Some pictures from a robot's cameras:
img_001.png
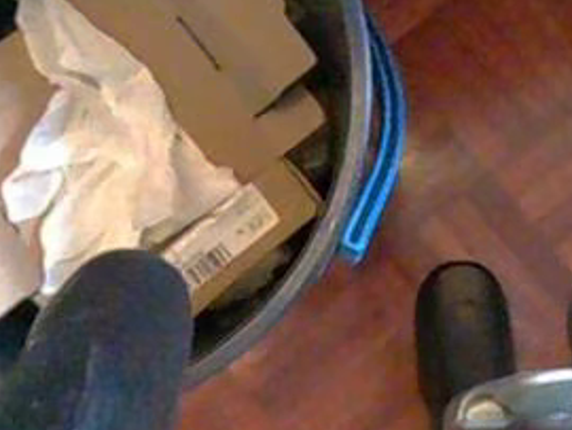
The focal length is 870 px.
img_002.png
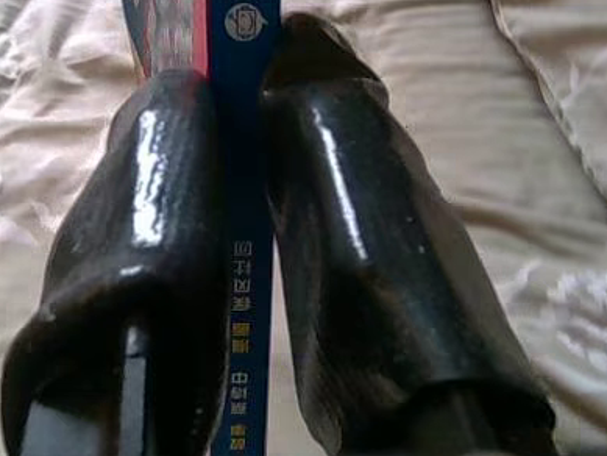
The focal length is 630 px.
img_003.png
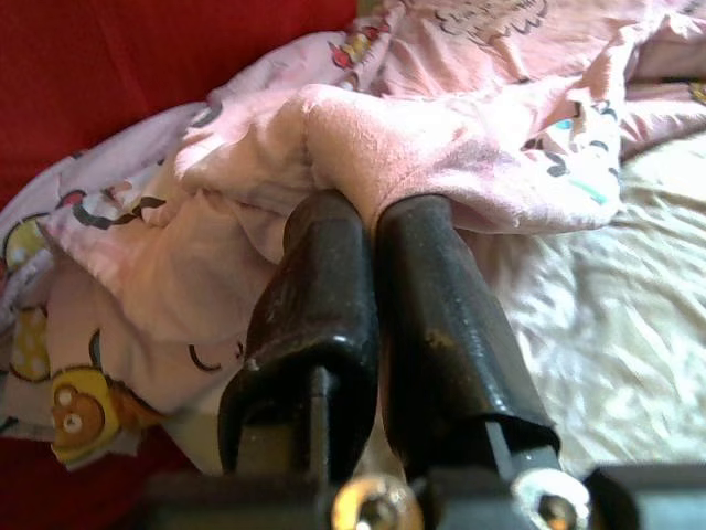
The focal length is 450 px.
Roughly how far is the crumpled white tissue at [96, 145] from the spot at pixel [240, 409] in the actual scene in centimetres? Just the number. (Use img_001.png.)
25.0
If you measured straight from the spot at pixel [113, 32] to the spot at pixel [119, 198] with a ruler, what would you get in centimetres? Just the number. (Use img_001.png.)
9.8
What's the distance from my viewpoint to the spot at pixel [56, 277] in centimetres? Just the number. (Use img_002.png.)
7.1
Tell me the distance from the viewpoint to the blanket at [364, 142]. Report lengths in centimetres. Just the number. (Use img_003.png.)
8.3
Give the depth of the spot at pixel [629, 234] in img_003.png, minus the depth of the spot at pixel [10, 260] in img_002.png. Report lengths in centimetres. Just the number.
6.2
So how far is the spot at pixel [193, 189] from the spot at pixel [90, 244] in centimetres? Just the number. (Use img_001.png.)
6.9
